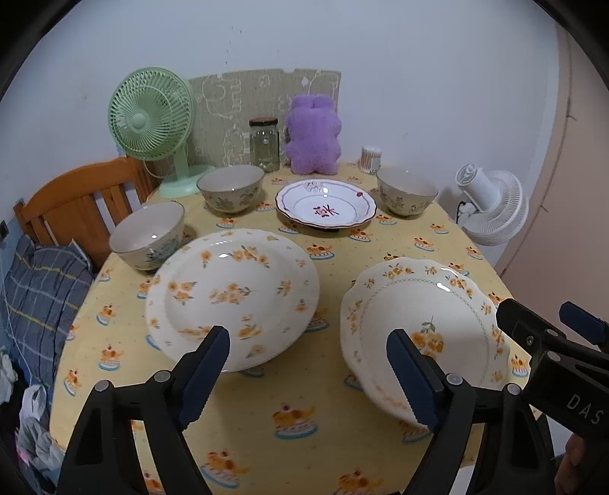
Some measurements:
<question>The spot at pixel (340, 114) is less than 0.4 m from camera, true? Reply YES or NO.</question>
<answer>NO</answer>
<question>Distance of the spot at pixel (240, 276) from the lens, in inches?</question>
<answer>Its depth is about 11.6 in.</answer>
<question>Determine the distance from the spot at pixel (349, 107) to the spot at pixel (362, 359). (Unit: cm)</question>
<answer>62.9 cm</answer>
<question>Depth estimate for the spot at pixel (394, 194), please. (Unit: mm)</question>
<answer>That's 377 mm.</answer>
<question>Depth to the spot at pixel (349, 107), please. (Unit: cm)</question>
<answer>I'd estimate 53.8 cm.</answer>
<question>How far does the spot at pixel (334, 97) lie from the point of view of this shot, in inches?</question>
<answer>About 20.2 in from the camera.</answer>
